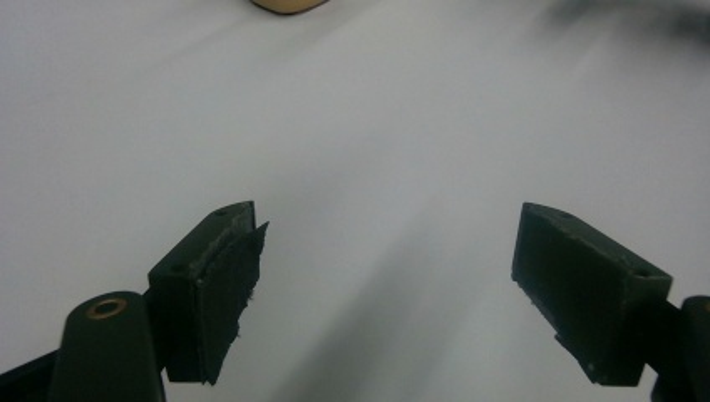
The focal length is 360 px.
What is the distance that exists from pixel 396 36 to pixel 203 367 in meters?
0.248

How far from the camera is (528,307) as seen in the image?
6.33 inches

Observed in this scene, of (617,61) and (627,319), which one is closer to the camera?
(627,319)

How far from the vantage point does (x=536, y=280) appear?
0.294ft

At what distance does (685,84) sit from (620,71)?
4.8cm

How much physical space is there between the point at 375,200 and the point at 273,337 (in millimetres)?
80

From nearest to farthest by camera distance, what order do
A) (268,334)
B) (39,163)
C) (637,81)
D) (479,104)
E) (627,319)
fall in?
(627,319)
(268,334)
(39,163)
(479,104)
(637,81)

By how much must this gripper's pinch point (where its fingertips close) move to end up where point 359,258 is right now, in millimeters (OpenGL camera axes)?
(-8, -20, -53)

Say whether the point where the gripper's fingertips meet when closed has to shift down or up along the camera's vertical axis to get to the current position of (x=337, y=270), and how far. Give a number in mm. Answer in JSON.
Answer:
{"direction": "down", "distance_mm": 25}

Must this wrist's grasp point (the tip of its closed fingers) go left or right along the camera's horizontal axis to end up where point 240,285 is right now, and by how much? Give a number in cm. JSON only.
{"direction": "left", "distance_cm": 3.7}

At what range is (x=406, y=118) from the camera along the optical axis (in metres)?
0.216

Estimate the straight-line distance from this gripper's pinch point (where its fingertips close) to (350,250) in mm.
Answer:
58

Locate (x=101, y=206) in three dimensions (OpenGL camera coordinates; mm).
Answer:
(-116, -3, -166)

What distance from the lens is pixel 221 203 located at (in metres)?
0.173

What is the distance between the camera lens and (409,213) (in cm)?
18.0

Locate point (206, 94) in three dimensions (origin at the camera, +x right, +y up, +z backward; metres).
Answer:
(-0.085, 0.061, -0.209)

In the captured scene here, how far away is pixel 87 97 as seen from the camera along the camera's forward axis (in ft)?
0.656

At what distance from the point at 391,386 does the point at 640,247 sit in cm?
14.8

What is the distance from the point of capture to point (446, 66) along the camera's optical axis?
0.806ft

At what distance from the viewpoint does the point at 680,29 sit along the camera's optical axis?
0.304m

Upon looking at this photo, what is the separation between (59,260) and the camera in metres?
0.151

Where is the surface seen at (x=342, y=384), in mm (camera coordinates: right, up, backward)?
(-4, -70, -137)

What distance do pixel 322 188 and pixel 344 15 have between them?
152 millimetres

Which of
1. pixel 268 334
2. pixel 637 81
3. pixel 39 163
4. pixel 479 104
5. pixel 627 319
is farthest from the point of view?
pixel 637 81

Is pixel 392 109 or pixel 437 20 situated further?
pixel 437 20

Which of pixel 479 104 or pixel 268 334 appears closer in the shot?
pixel 268 334

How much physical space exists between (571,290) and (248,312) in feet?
0.383
